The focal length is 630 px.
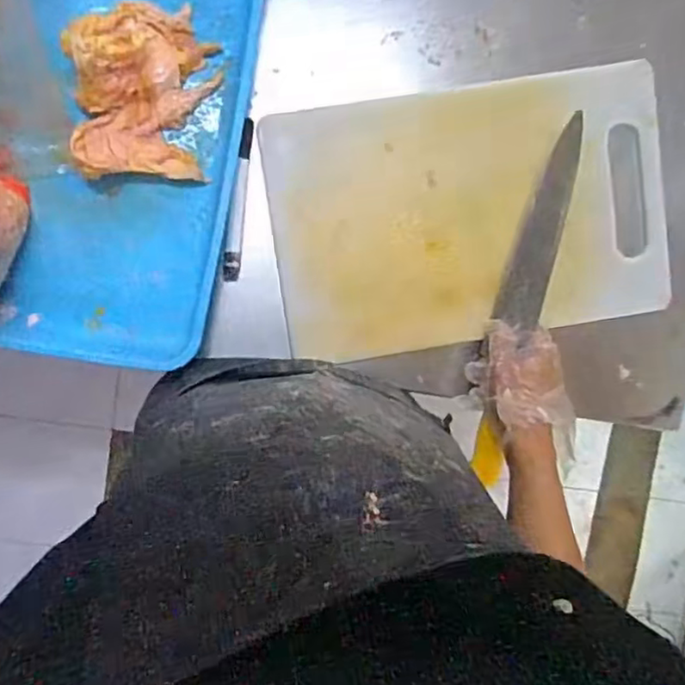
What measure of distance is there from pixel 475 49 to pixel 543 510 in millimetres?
450

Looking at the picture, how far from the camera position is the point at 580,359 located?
27.72 inches

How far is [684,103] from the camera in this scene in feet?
2.150

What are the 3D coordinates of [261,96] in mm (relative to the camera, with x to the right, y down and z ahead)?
(-80, -239, 615)

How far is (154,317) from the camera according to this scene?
23.84 inches

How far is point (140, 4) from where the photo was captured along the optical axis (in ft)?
1.877

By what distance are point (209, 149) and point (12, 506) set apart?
119.3 centimetres

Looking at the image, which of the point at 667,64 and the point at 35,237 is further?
the point at 667,64

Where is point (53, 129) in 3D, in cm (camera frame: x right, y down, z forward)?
(-27.6, -20.3, 59.3)

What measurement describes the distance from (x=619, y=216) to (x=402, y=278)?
0.756 feet

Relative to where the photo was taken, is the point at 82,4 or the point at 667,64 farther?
the point at 667,64

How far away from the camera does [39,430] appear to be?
1.437 m

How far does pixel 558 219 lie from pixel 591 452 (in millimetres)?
1055

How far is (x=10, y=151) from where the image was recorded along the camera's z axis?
1.884 ft

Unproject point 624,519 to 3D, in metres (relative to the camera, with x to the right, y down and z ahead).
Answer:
(0.694, 0.439, 1.569)

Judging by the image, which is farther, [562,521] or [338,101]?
[338,101]

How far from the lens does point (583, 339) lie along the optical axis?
27.44 inches

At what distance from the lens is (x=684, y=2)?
2.121ft

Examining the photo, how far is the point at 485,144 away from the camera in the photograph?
644mm

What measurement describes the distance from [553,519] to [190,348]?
354 mm

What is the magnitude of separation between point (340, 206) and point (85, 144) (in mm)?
240
